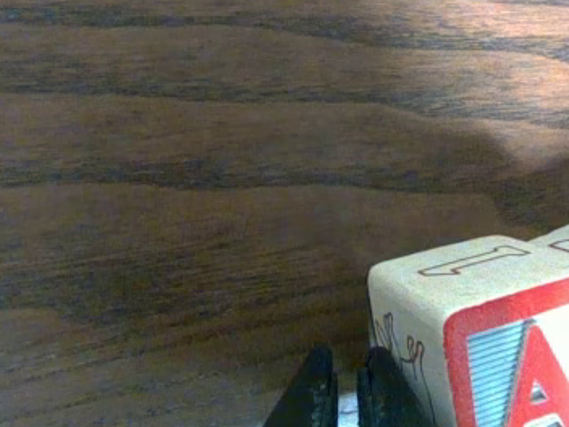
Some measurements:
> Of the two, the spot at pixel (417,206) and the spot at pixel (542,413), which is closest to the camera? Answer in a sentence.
The spot at pixel (542,413) is the nearer one.
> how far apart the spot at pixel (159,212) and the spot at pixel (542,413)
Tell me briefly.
~7 cm
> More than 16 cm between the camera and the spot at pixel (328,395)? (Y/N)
N
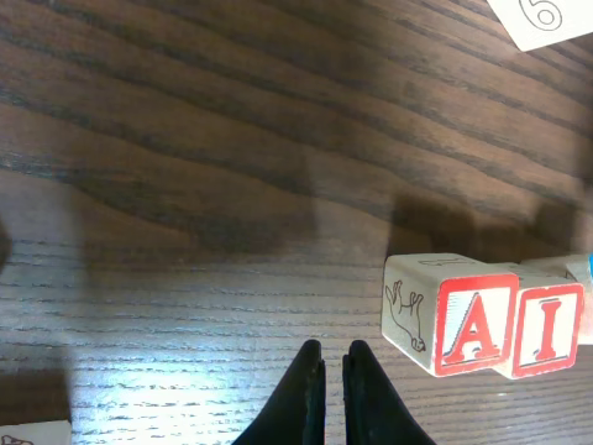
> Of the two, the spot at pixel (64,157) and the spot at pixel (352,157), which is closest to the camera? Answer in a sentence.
The spot at pixel (64,157) is the nearer one.
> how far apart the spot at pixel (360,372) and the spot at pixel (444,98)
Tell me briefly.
~10 cm
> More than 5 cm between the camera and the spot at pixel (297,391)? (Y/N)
Y
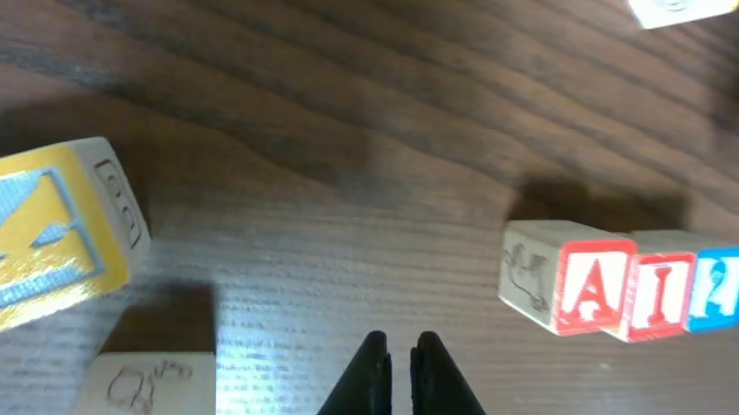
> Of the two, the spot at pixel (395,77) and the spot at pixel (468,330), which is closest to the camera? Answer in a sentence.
The spot at pixel (395,77) is the nearer one.
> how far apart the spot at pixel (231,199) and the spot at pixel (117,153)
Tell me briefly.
~3 cm
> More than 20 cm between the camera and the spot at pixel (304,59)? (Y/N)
N
